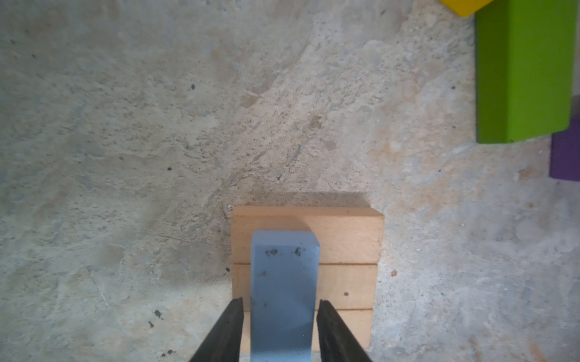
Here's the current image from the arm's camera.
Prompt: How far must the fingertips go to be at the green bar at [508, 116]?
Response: 13.3 centimetres

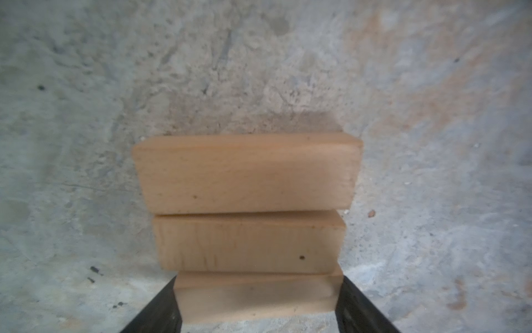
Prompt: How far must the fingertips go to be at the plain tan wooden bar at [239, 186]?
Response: 5.6 centimetres

